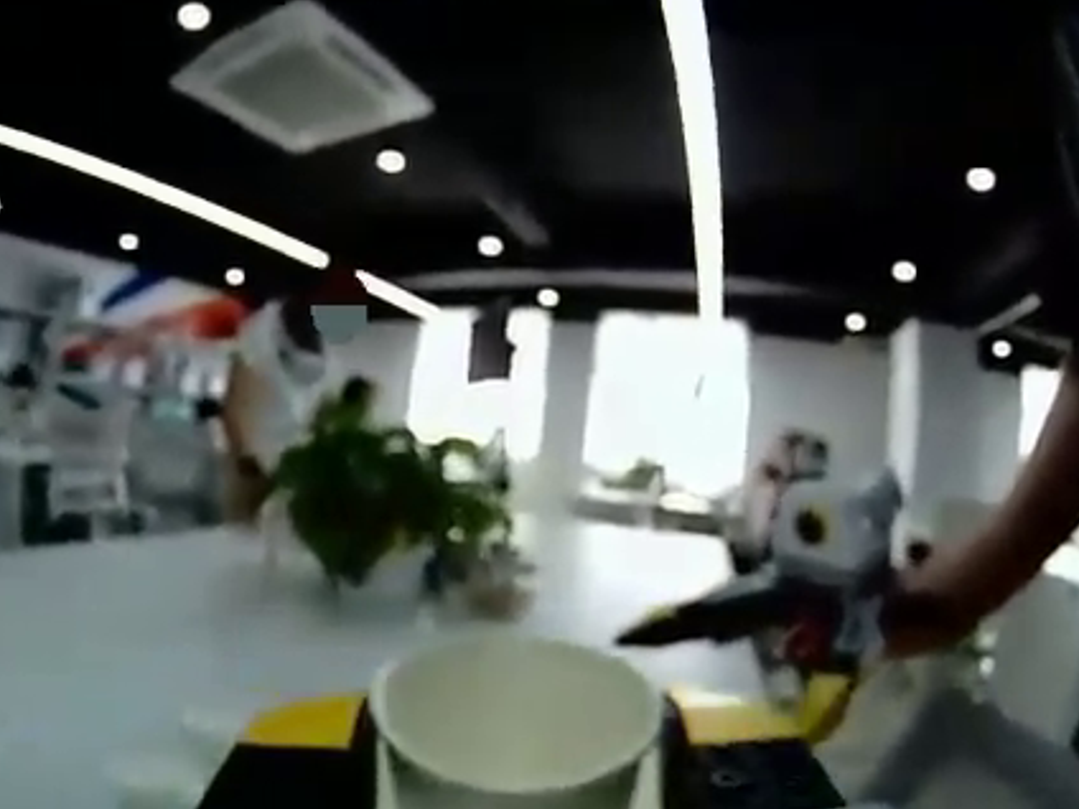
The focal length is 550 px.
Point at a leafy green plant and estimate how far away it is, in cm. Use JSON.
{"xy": [372, 492], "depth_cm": 72.3}
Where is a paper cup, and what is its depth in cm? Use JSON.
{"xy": [517, 739], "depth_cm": 11.6}
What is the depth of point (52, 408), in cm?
358.7
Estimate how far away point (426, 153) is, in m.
3.16
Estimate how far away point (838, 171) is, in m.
2.45
